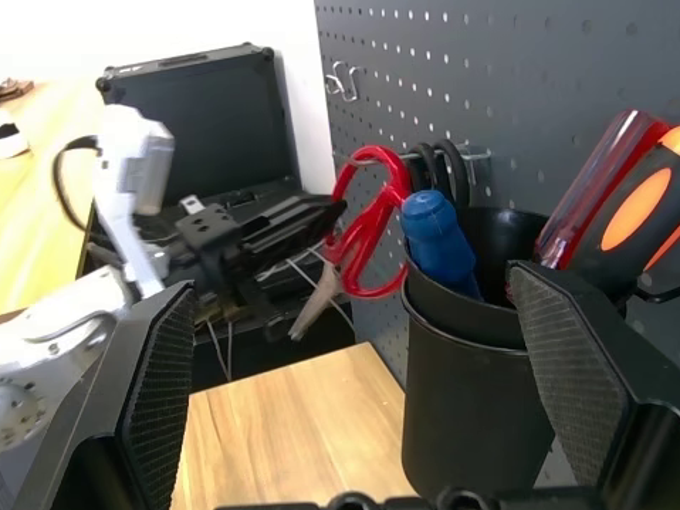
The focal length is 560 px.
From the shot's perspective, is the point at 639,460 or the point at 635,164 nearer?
the point at 639,460

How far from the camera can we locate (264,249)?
345 millimetres

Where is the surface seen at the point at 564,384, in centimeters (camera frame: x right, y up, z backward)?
(4.2, -2.4, -10.4)

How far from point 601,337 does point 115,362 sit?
8.1 centimetres

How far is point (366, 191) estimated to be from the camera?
0.59 m

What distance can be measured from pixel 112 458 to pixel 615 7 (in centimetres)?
24.4

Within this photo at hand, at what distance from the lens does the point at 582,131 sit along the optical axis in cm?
26.1

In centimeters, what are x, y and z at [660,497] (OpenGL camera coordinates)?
(4.7, -3.6, -8.2)

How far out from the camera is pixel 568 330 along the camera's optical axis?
0.10 metres

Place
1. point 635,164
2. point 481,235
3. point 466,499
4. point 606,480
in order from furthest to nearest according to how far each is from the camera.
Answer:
point 481,235 > point 635,164 > point 606,480 > point 466,499

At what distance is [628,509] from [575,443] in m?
0.01

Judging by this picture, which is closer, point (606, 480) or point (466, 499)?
point (466, 499)

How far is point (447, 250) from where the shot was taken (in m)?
0.28

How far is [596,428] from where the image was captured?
91 mm

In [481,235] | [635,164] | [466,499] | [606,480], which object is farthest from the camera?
[481,235]

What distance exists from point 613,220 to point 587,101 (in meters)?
0.07

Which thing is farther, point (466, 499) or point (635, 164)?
point (635, 164)

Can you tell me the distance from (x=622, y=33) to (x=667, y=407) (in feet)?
0.65

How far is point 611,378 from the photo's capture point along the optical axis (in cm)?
8.7

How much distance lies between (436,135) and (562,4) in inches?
5.93

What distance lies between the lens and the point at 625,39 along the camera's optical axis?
0.744 ft

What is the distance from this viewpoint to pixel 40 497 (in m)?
0.07

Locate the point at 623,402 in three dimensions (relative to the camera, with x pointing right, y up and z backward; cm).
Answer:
(4.2, -2.2, -8.3)
